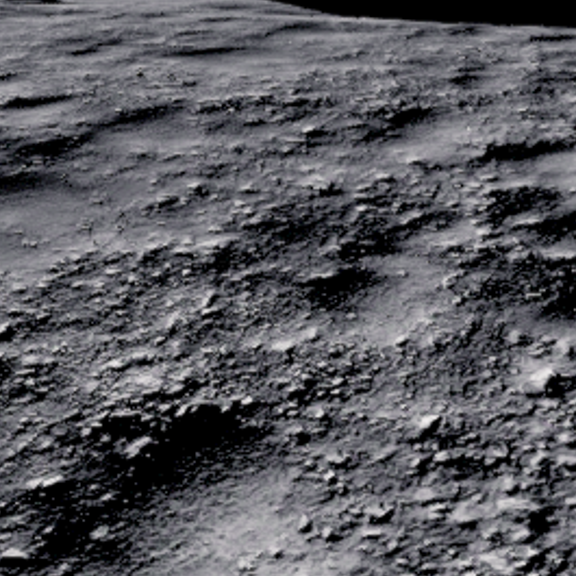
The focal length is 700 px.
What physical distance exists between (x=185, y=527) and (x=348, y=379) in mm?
982

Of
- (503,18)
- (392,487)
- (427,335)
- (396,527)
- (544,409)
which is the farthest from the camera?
(503,18)

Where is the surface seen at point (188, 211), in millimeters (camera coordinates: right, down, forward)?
(-624, -444, 4296)

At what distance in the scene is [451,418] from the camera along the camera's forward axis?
262 centimetres

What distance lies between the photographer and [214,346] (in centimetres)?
303

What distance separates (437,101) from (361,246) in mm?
2840

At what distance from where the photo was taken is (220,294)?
11.2 feet

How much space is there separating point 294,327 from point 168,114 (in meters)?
3.37

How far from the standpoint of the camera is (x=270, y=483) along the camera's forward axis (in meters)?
2.30

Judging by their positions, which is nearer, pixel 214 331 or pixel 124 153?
pixel 214 331

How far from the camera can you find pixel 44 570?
196cm

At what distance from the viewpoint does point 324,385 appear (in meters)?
2.79

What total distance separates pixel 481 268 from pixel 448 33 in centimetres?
598

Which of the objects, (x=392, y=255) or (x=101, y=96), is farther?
(x=101, y=96)

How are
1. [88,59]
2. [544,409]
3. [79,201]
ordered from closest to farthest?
[544,409]
[79,201]
[88,59]

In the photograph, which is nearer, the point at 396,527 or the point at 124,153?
the point at 396,527

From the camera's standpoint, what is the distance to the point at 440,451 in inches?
97.0

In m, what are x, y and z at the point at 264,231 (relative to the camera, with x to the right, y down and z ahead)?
(-0.15, -0.30, 4.05)

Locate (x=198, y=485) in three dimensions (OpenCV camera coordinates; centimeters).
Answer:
(-31, 68, 229)

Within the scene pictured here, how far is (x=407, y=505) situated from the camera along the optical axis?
223 centimetres

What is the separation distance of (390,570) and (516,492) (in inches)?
21.8

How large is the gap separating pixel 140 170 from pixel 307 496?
3207 mm

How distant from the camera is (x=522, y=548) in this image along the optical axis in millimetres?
2089
